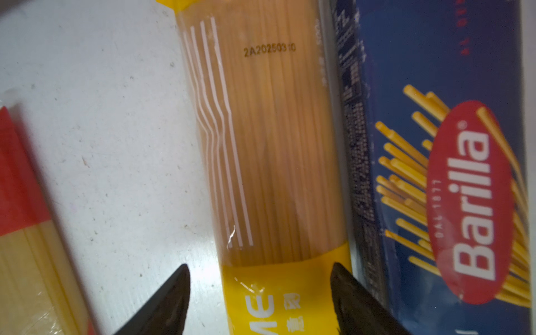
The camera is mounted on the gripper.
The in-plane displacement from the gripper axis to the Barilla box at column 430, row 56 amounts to 2.8 in right and 3.6 in up.
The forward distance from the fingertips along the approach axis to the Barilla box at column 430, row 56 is 1.1 in.
